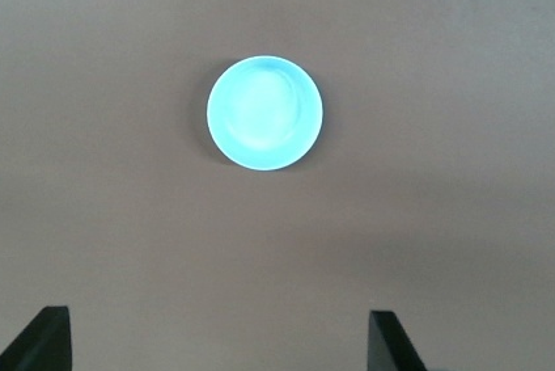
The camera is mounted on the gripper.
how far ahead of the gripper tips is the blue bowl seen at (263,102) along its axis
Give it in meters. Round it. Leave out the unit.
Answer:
0.41
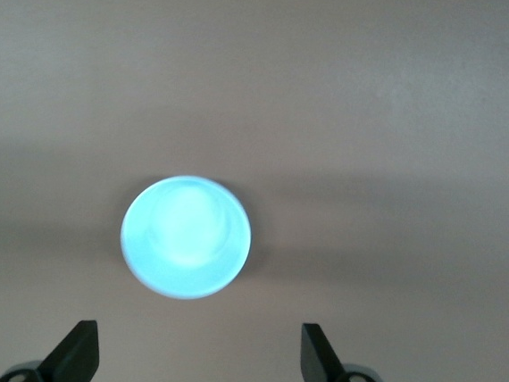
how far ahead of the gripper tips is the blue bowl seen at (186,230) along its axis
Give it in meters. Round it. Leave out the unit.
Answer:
0.20
